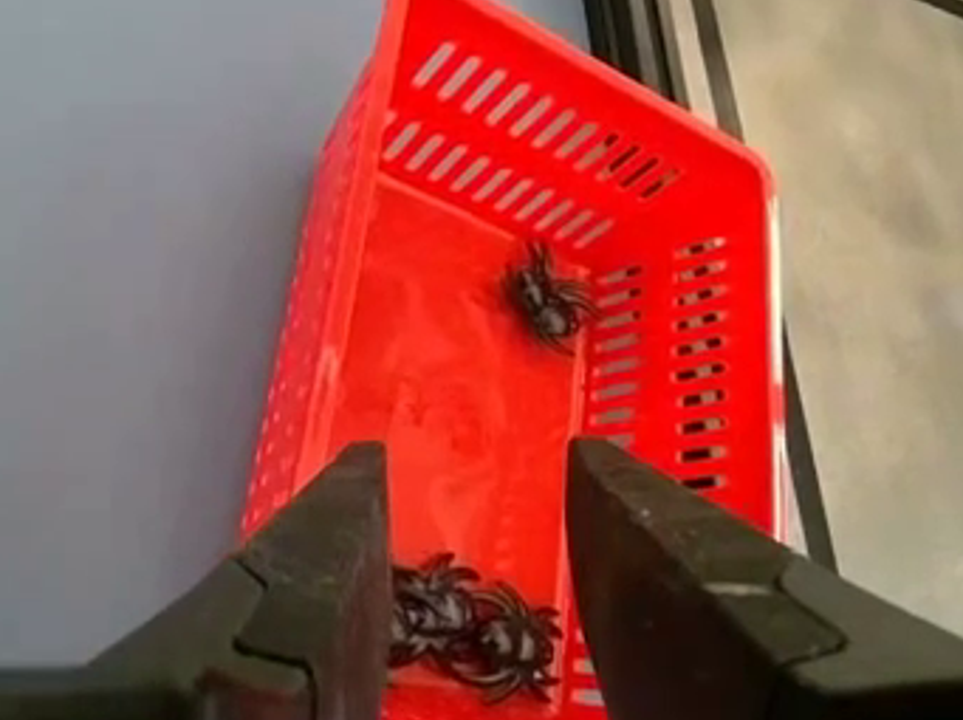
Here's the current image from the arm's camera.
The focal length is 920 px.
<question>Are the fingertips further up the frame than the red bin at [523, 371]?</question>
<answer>no</answer>
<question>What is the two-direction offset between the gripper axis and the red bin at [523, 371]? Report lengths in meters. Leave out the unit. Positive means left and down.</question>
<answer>(-0.027, 0.039)</answer>
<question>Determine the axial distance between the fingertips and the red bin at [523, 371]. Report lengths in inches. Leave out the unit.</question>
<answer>5.2</answer>
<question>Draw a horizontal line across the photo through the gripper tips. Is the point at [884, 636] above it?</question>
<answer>no</answer>
